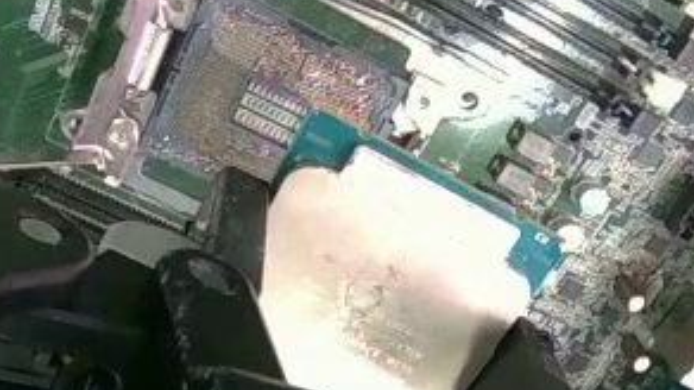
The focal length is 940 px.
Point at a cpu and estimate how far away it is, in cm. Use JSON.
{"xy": [390, 286], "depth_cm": 14.4}
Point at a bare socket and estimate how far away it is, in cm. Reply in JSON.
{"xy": [272, 93], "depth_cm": 25.9}
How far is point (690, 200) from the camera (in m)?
0.274
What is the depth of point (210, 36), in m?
0.249
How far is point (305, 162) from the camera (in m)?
0.135
